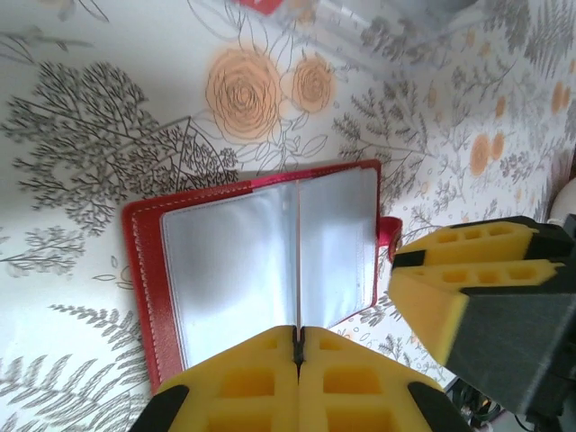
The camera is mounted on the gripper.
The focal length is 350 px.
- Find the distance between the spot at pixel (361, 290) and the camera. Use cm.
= 22.8
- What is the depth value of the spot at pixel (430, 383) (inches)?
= 2.5
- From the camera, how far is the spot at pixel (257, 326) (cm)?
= 17.7
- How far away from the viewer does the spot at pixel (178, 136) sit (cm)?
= 14.2
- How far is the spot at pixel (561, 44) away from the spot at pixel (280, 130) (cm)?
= 43.4
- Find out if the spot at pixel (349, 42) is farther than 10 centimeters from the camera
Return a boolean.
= True
